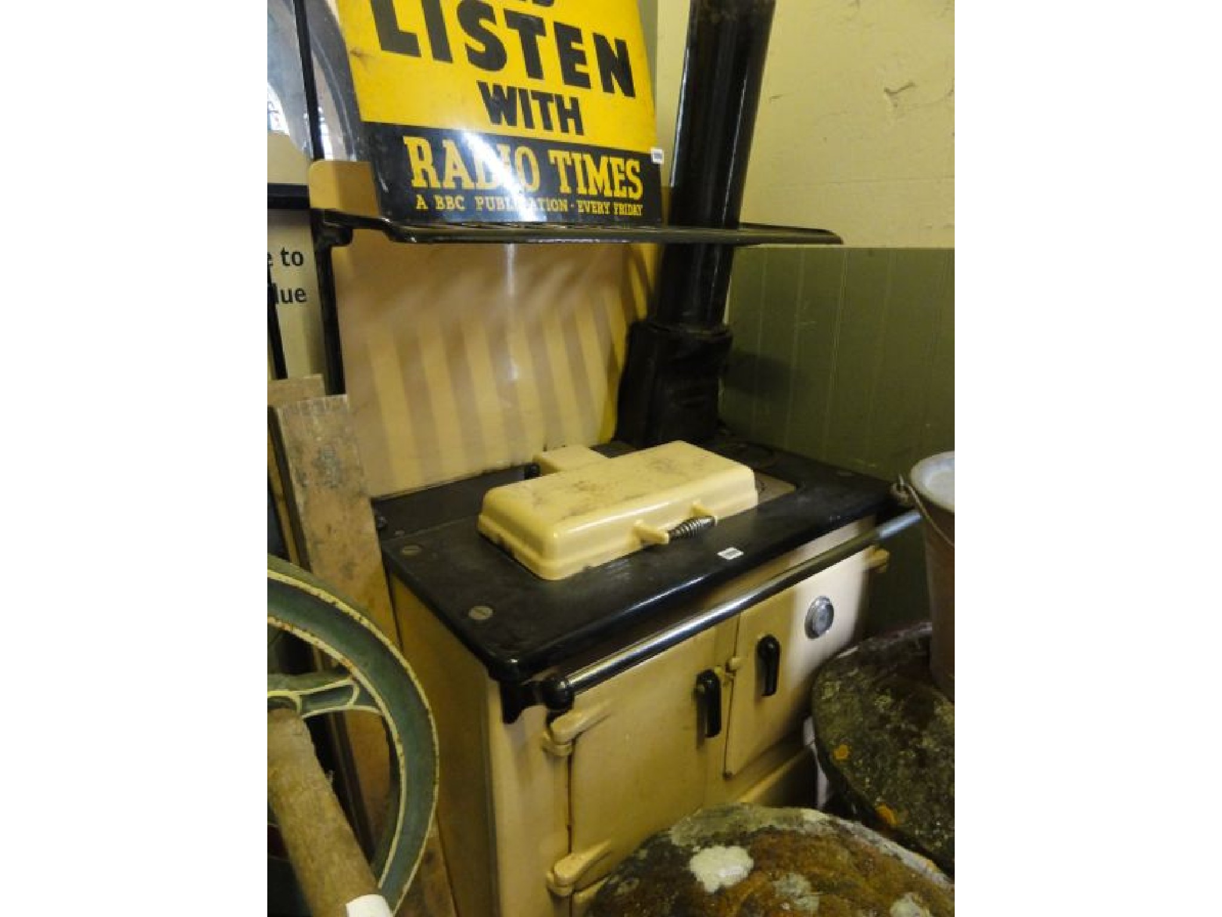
(1) The black shelf bracket — real length?
Options: 0.84m | 1.71m | 1.20m
Solution: 0.84m
